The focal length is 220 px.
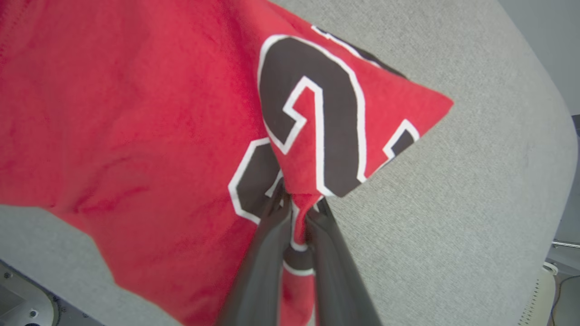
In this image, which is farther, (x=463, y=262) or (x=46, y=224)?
(x=463, y=262)

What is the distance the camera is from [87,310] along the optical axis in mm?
137

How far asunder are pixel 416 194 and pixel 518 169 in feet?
0.48

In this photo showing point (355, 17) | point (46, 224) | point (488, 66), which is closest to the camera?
point (46, 224)

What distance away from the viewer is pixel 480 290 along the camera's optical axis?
8.34 inches

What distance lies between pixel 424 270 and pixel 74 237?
10.30 inches

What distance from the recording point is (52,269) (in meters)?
0.13

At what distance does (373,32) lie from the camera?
174 mm

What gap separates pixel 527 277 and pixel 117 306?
0.40 metres

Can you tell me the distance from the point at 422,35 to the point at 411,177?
12.4 cm

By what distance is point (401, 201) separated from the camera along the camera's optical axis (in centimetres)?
18.1

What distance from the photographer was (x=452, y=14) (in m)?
0.20

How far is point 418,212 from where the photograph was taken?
0.19 meters

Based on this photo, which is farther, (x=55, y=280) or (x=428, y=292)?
(x=428, y=292)

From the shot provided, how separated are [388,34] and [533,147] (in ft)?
0.74

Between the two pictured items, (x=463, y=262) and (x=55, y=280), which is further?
(x=463, y=262)

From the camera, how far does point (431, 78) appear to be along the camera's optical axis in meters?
0.19

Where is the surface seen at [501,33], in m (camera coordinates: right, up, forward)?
(0.237, 0.143, 0.235)

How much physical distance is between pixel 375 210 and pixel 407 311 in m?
0.10

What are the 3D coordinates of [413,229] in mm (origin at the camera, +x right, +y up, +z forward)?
(103, -57, 185)

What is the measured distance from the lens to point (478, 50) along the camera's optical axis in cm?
21.4

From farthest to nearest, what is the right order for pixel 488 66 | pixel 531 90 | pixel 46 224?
1. pixel 531 90
2. pixel 488 66
3. pixel 46 224

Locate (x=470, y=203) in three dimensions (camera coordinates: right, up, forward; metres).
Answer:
(0.170, -0.039, 0.204)
